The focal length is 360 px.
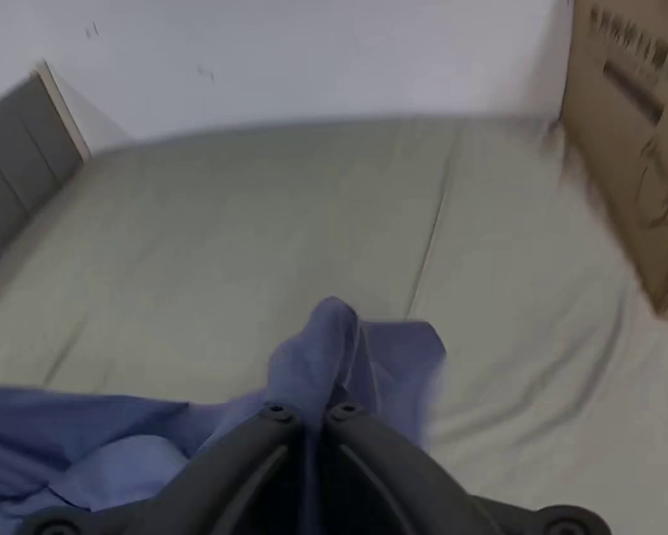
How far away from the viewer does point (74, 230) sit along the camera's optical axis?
72.9cm

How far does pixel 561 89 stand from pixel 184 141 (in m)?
1.026

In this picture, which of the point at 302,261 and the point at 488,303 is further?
the point at 302,261

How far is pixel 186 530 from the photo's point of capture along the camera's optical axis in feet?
0.160

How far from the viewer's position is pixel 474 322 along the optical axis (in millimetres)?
445

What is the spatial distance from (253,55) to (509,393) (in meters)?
0.885

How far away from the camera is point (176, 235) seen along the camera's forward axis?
645 mm

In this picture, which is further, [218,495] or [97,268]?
[97,268]

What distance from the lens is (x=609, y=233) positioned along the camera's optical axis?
0.506m

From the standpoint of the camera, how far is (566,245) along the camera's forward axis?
1.647 feet

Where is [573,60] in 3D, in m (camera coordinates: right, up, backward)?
(0.565, 0.460, -0.627)

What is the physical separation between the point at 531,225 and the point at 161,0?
97.7cm

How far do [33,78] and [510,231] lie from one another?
136.7 cm

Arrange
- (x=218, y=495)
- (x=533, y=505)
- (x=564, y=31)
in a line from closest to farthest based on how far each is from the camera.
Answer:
(x=218, y=495), (x=533, y=505), (x=564, y=31)

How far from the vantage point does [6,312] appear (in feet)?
1.879

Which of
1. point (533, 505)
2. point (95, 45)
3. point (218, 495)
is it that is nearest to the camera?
point (218, 495)

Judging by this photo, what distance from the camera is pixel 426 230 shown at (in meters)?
0.564

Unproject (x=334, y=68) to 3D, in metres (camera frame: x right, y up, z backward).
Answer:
(0.007, 0.479, -0.789)

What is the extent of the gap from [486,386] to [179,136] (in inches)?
40.00

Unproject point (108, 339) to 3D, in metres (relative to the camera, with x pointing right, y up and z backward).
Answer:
(-0.356, -0.121, -0.497)

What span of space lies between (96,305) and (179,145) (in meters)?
0.559

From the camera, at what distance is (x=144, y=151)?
3.095 feet

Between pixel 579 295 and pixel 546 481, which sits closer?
pixel 546 481
